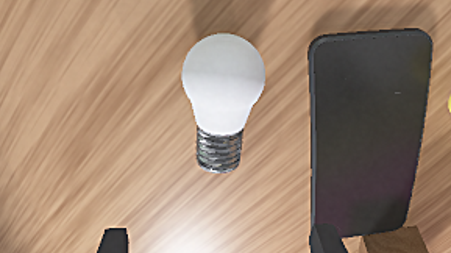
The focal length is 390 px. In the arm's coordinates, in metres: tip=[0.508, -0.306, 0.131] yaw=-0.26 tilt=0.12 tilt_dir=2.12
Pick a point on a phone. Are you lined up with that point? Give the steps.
Phone: pixel (367, 127)
Spot straight below the gripper: (223, 127)
Gap right in the picture ≈ 0.087 m
Gap up in the picture ≈ -0.011 m
Picture right, in the arm's axes = (cos(yaw), sin(yaw)) = (cos(-0.26), sin(-0.26)) = (0.966, -0.257)
Picture up, in the arm's axes = (-sin(yaw), cos(yaw)) = (0.257, 0.966)
Move = gap right * picture right + gap up * picture up = 0.087 * (0.966, -0.257) + (-0.011) * (0.257, 0.966) = (0.081, -0.033) m
Goal = tip + move = (0.508, -0.306) + (0.081, -0.033) = (0.589, -0.339) m
Distance to move = sqrt(0.081^2 + (-0.033)^2) = 0.087 m
Lined up (within 0.02 m)? 0.087 >= 0.02, so no
